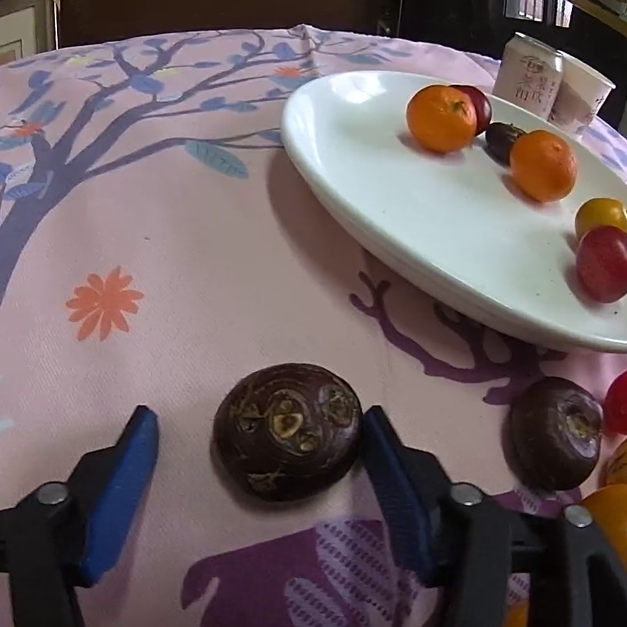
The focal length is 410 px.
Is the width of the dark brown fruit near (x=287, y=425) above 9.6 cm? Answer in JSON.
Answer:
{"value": false}
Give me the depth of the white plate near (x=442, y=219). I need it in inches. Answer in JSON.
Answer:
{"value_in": 7.4}
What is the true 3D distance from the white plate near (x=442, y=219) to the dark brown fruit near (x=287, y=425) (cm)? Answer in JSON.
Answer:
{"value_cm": 14.2}
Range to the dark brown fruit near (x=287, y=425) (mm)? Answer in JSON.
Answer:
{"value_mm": 102}
